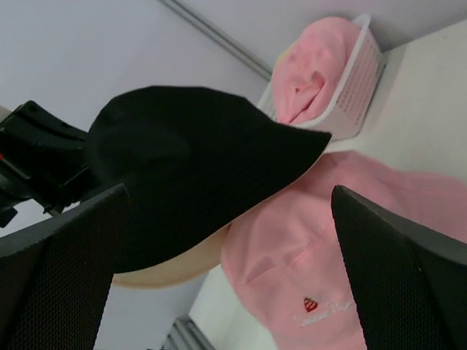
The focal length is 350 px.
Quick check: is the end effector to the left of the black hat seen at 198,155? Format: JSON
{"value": false}

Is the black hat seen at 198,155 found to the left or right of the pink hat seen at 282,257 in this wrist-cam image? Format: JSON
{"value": "left"}

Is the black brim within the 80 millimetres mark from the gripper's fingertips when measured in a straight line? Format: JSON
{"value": false}

